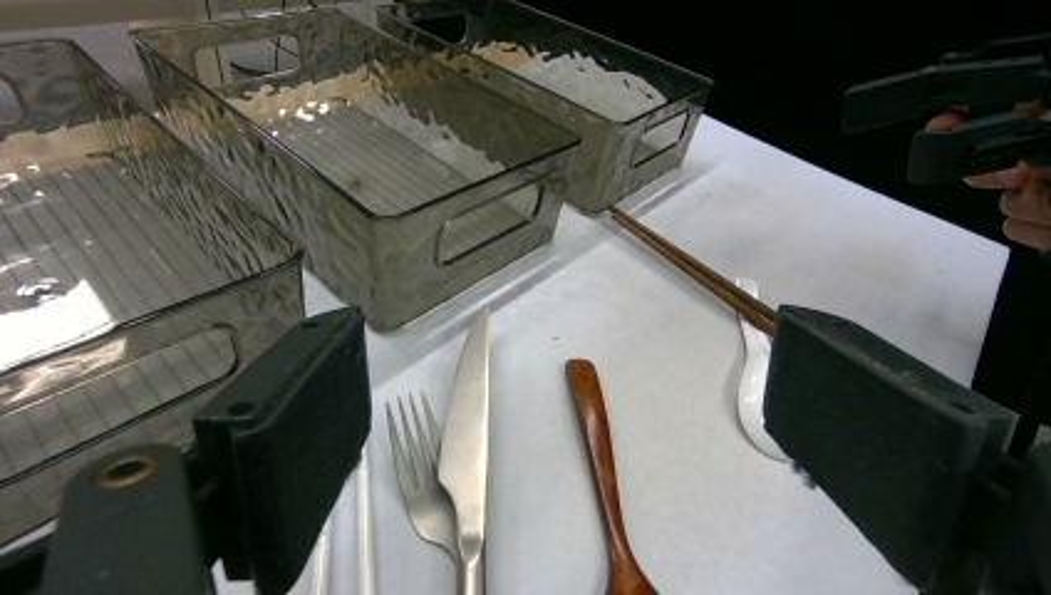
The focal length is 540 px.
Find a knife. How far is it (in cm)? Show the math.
Pixel: (464, 432)
Edges: (442, 451), (487, 451)
Apparent size = 487 − 442 = 45 px
Actual size ≈ 1.9 cm
Distance from the camera = focal length × actual size ÷ apparent size = 540 × 1.9 ÷ 45 = 22.8 cm
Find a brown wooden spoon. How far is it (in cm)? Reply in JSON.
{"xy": [623, 564], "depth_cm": 21.4}
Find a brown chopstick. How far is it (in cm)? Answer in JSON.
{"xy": [757, 313], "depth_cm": 34.1}
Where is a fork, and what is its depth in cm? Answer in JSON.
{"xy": [427, 502], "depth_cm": 22.2}
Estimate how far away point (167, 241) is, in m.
0.31
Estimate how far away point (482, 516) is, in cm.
21.2
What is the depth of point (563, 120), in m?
0.38
